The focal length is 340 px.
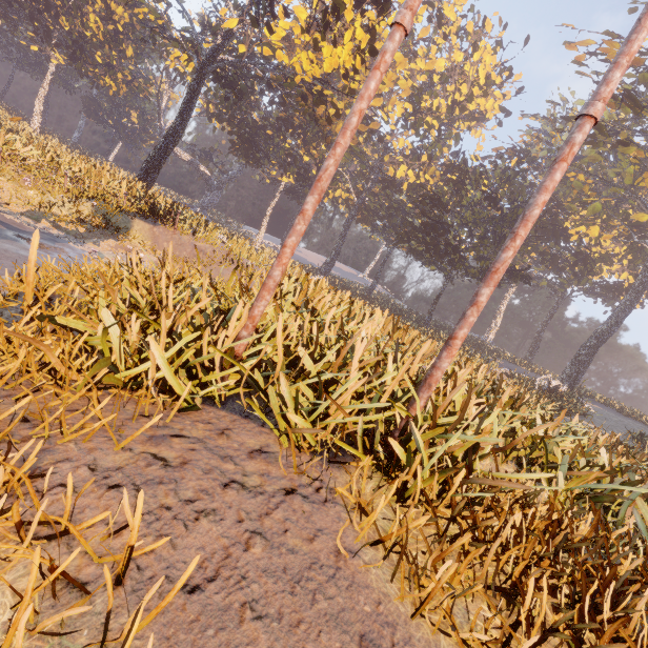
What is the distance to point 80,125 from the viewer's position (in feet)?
235

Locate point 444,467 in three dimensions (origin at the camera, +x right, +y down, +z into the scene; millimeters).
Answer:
(1188, 1421, 3304)

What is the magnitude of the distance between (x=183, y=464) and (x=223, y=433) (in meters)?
0.68

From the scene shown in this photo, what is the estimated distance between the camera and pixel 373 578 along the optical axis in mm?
2121

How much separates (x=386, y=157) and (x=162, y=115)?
127ft

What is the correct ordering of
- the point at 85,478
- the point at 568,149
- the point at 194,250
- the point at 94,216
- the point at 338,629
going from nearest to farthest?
the point at 338,629 < the point at 85,478 < the point at 568,149 < the point at 94,216 < the point at 194,250

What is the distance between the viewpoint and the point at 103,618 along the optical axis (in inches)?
60.2

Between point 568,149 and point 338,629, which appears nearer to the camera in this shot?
point 338,629

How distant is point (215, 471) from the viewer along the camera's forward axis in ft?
8.66

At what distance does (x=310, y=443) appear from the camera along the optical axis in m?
3.36

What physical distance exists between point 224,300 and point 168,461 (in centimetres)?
461

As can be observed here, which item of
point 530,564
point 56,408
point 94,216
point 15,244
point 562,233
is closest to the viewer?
point 530,564

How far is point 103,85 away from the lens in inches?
1663

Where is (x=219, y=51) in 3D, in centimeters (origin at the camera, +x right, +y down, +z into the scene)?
(-724, -1883, 2347)

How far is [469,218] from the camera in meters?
30.3

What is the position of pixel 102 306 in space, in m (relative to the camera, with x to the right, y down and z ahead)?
(-2.68, -0.21, 4.09)

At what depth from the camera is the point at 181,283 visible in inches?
246

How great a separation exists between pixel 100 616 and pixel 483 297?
3718mm

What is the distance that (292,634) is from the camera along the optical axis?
1.63m

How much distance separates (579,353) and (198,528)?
35.7 meters

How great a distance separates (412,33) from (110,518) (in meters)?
51.9

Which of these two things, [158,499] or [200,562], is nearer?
[200,562]

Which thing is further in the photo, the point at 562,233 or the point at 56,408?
the point at 562,233
